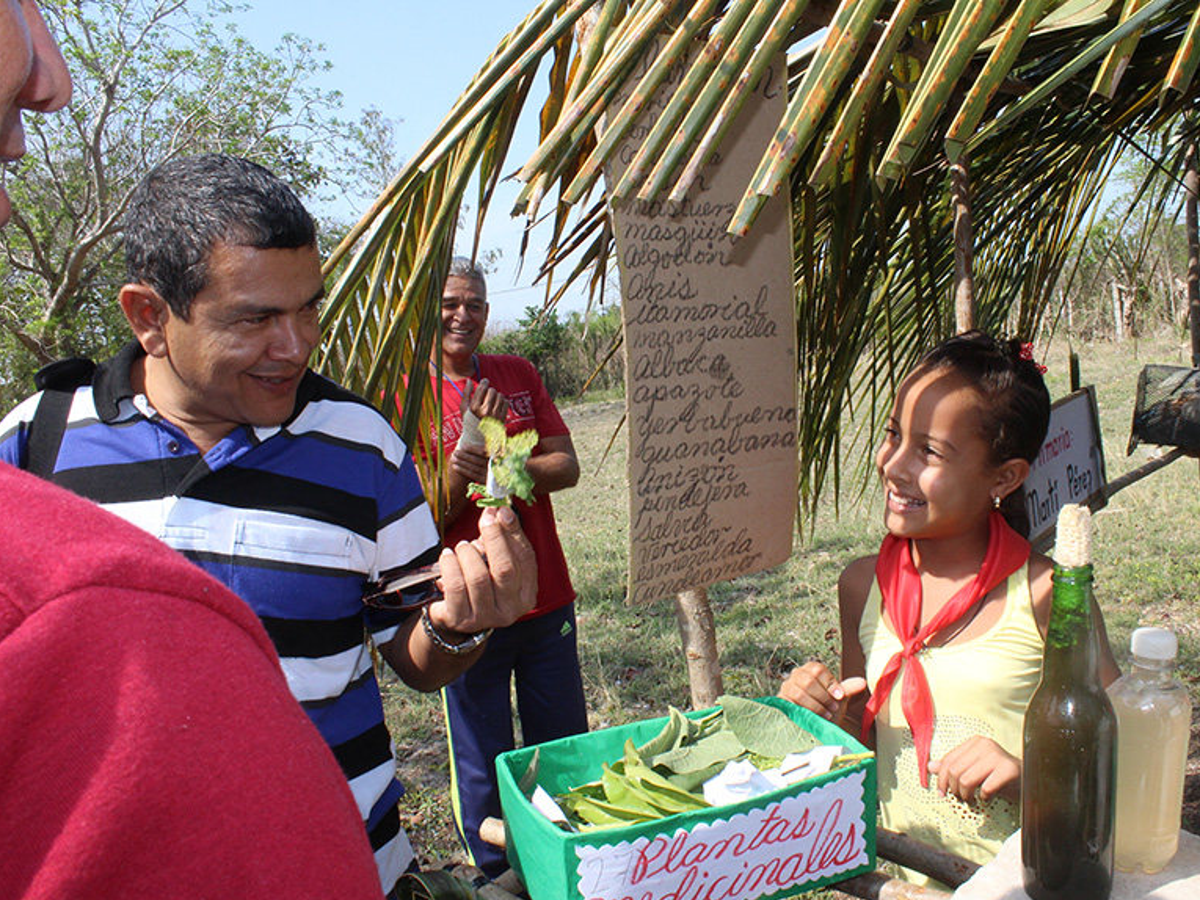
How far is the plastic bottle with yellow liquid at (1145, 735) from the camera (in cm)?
101.4
